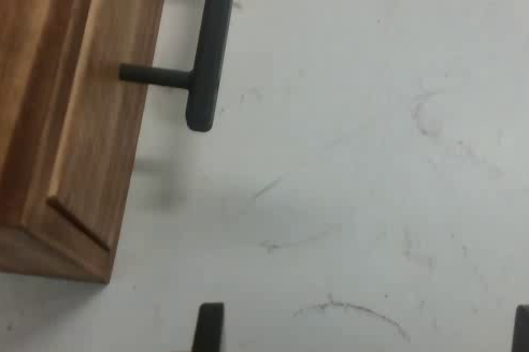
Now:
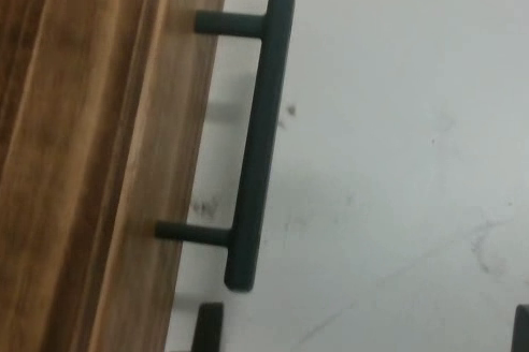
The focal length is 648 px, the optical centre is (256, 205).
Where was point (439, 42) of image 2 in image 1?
out of view
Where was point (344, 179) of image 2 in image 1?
[296, 55]
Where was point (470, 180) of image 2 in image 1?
[410, 56]
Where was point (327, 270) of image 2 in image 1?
[279, 135]
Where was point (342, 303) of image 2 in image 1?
[293, 163]
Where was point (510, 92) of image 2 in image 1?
out of view
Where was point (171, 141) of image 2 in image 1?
out of view
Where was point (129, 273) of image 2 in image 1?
[96, 92]
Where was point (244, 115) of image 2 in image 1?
out of view
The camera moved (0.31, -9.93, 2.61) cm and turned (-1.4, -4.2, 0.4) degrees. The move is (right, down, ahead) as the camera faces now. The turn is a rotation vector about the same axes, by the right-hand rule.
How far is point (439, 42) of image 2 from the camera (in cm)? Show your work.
In image 1: out of view, so can't triangulate
Depth by eye ≈ 43.8 cm
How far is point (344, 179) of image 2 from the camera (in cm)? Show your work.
In image 1: (296, 55)
Lens distortion: small
Corrected for the turn = (296, 55) rotated by (1.4, 4.2, -0.4) degrees = (343, 37)
Disparity in y = 37 - 179 = -142 px
Pixels from centre = 37 - 205 = -168 px
Depth = (focal length × move down - pixels from centre × move ahead) / disparity = (648 × (-9.93) - (-168) × 2.61) / (-142) = (-6434.64 - (-438.48)) / (-142) = -5996.16 / (-142) = 42.2 cm
